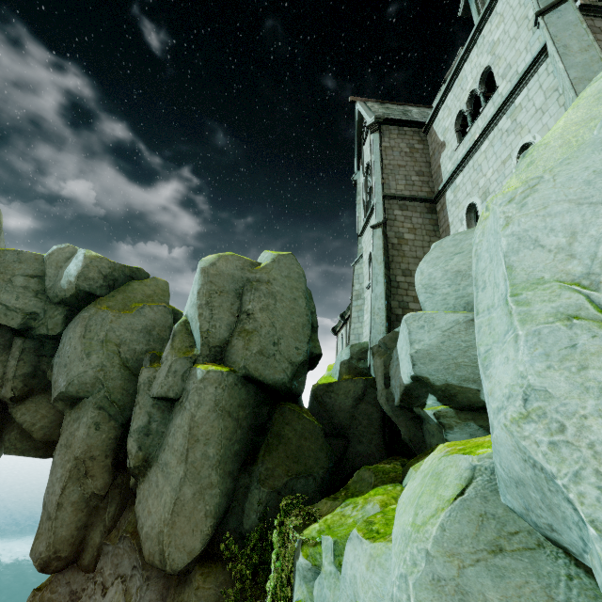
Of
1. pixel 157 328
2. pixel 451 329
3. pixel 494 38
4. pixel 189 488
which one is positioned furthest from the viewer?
pixel 494 38

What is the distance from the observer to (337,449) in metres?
11.2

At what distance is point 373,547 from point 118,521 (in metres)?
8.70

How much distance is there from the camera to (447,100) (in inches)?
631

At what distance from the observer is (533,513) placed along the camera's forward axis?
2002 mm

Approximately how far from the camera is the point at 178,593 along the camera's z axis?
7.14m

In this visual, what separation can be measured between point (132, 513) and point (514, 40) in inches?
809

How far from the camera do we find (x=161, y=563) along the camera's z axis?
281 inches

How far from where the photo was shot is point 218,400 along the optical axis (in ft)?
26.1

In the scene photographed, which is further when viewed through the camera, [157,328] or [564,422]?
[157,328]

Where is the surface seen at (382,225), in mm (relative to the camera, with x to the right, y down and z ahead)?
(4114, -3828, 15219)

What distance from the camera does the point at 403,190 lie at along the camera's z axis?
16.6 metres

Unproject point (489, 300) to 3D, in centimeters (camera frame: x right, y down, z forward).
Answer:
(174, 0, 277)

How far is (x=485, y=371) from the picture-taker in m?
2.38

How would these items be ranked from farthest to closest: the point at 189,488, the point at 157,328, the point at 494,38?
the point at 494,38 > the point at 157,328 > the point at 189,488

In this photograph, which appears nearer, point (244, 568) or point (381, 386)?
point (244, 568)

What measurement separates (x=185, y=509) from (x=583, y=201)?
9.16 metres

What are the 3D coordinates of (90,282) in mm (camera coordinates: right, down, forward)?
(-7121, -621, 10195)

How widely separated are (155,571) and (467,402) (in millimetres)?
8788

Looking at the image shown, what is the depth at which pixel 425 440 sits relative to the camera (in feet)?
28.3

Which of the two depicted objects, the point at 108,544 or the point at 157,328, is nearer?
the point at 108,544

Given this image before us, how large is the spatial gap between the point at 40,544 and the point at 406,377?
11.2 m

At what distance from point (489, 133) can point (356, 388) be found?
11.6 metres
